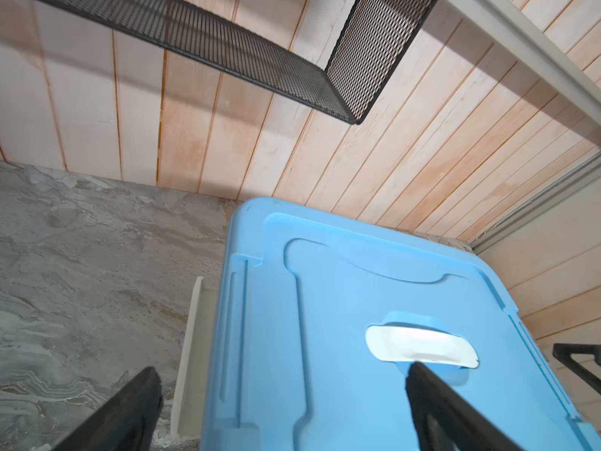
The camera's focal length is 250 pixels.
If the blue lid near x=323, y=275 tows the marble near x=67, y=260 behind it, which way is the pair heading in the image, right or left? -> right
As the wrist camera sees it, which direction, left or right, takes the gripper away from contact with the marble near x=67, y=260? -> right
